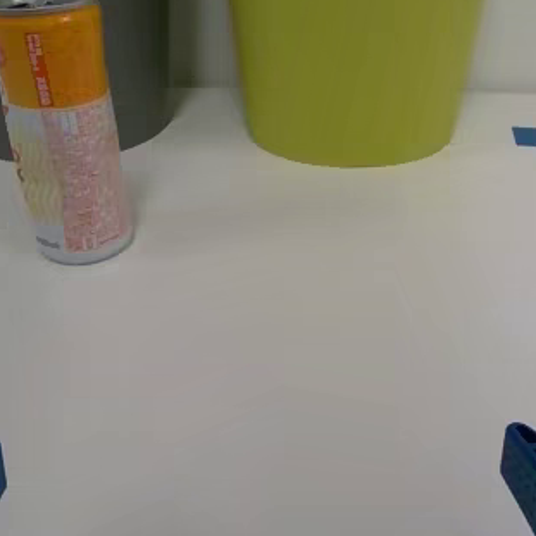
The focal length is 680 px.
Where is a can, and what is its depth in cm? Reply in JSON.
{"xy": [49, 59], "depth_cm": 30.4}
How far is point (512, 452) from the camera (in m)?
0.15
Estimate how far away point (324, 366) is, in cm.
28.9
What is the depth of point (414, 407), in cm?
26.6
